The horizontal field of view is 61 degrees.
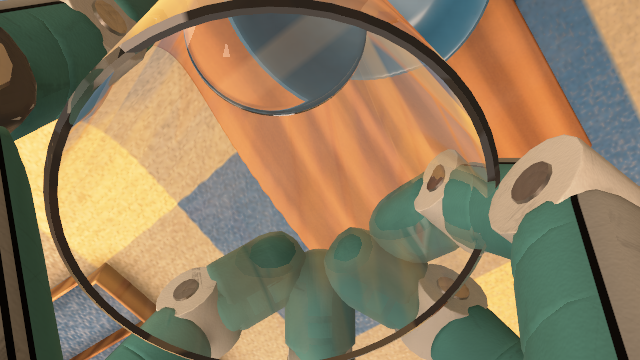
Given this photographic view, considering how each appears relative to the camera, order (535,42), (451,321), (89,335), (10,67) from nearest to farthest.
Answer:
(10,67) < (451,321) < (535,42) < (89,335)

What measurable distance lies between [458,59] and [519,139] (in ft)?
0.273

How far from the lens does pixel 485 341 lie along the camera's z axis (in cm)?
11.4

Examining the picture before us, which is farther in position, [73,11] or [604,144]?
[604,144]

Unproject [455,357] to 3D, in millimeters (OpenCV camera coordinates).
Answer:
(29, 38, 116)

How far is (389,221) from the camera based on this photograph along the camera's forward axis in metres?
0.123

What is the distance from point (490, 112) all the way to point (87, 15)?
36.0 cm

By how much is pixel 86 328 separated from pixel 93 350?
2.3 cm

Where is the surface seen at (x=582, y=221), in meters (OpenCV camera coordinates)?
(0.032, 0.005, 0.065)

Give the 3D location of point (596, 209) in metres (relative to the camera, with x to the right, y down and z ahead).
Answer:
(0.034, 0.004, 0.066)

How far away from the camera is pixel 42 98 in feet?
0.226

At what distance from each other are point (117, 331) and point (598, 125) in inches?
18.23

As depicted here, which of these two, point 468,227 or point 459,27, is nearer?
point 468,227

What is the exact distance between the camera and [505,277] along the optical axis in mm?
490

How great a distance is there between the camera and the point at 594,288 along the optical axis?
57 mm

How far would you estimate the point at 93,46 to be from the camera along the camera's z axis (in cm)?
8.0

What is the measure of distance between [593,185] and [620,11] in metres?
0.359

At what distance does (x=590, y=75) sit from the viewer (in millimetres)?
391

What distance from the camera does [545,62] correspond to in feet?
1.261

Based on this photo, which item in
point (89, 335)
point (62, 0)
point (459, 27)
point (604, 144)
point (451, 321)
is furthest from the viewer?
point (89, 335)

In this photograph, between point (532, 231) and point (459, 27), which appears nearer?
point (532, 231)

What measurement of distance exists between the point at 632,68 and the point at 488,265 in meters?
0.196

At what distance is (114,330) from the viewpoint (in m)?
0.530
